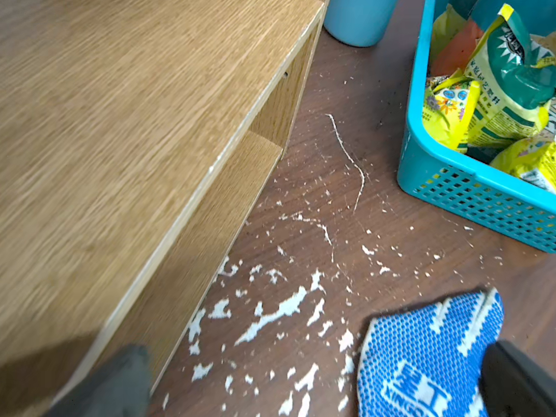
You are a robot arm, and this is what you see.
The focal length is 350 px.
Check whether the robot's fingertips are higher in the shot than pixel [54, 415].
Yes.
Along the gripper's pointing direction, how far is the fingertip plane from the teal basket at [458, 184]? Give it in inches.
The teal basket at [458, 184]: 8.7 in.
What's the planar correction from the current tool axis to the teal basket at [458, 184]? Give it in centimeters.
The gripper should go 14.0 cm right and 7.6 cm down.
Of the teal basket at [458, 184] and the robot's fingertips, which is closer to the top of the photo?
The teal basket at [458, 184] is nearer the top of the photo than the robot's fingertips.
